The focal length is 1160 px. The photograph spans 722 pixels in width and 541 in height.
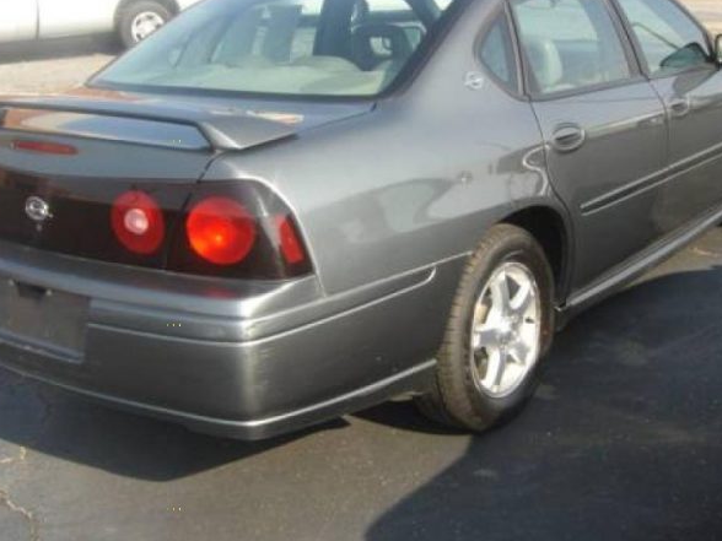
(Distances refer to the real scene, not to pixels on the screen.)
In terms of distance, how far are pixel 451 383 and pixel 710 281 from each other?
233 cm

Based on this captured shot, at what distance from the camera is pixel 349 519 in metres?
3.48

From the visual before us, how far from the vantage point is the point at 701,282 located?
5573 mm

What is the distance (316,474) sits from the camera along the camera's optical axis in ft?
12.4

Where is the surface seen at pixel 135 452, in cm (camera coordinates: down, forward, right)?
(62, 399, -76)

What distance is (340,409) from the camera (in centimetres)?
342

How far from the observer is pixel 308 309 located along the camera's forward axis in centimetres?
322

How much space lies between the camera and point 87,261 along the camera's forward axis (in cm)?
340

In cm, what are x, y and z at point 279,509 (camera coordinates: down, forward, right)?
(73, 356, -25)

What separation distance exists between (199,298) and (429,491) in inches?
39.4

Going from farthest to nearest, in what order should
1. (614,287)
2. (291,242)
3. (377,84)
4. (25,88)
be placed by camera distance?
(25,88) → (614,287) → (377,84) → (291,242)

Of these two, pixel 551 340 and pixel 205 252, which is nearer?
pixel 205 252

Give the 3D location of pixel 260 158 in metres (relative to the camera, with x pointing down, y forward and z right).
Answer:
(-0.31, 3.22, -0.28)

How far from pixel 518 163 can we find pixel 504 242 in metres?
0.29

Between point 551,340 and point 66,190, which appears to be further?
point 551,340

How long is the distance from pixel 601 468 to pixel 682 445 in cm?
33

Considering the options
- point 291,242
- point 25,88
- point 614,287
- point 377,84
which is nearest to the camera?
point 291,242

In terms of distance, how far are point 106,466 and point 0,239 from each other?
82 cm

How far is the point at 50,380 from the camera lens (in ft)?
11.5

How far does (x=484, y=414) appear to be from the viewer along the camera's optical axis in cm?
390

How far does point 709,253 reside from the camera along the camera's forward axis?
6076 mm

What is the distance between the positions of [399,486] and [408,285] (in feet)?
2.17

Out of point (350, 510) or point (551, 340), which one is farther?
point (551, 340)
